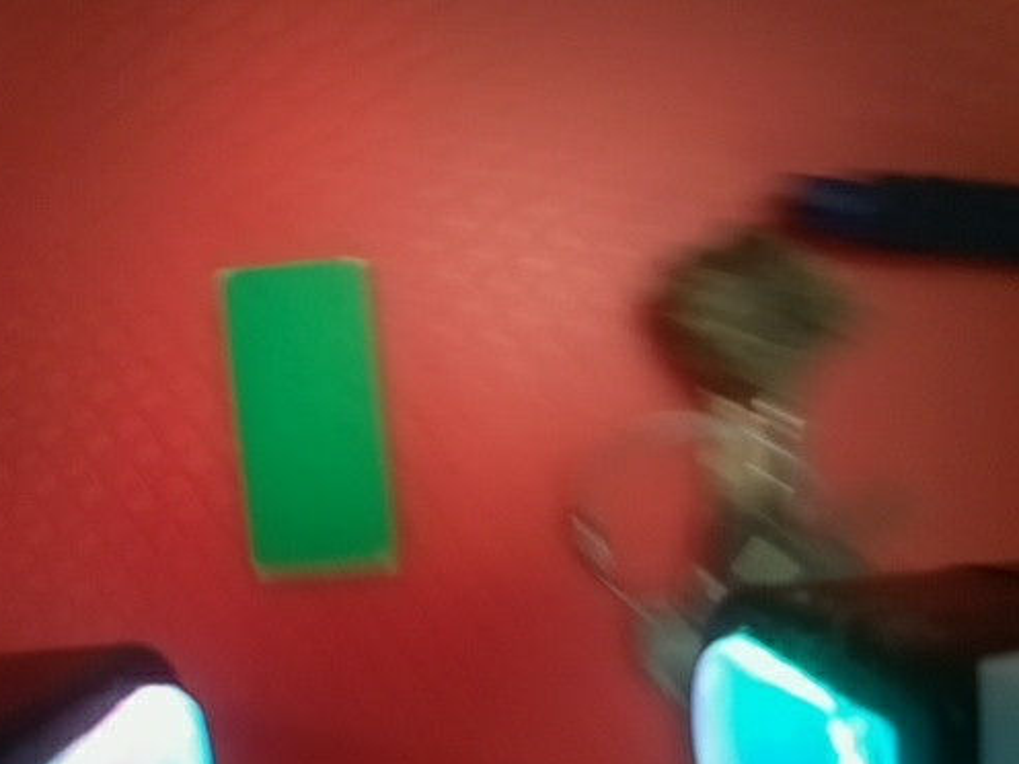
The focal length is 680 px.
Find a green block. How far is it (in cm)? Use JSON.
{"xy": [300, 329], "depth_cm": 16.2}
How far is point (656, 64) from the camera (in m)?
0.165
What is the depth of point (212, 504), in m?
0.165
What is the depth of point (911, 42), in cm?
16.7
